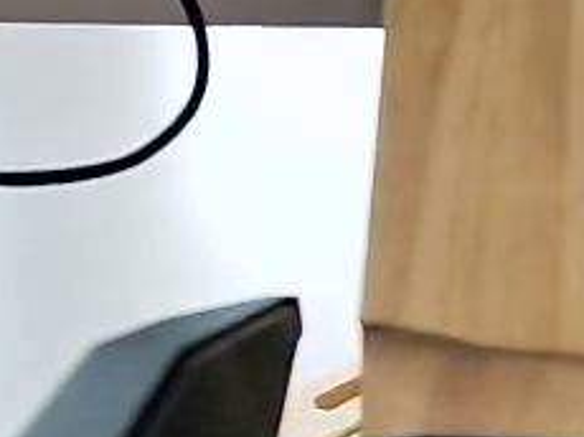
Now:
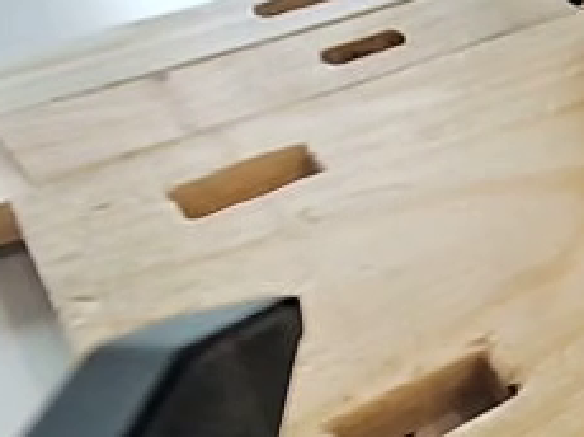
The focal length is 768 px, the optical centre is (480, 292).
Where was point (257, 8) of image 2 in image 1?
hidden
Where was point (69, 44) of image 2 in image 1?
hidden
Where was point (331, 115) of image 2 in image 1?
out of view
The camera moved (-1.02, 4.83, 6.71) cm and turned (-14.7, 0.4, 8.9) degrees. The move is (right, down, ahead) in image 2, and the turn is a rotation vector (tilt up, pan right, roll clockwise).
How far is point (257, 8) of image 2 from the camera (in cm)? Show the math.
Same point in image 1: hidden, so can't triangulate
Depth ≈ 26.1 cm
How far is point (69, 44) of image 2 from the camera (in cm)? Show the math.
Same point in image 1: hidden, so can't triangulate
Depth ≈ 23.7 cm
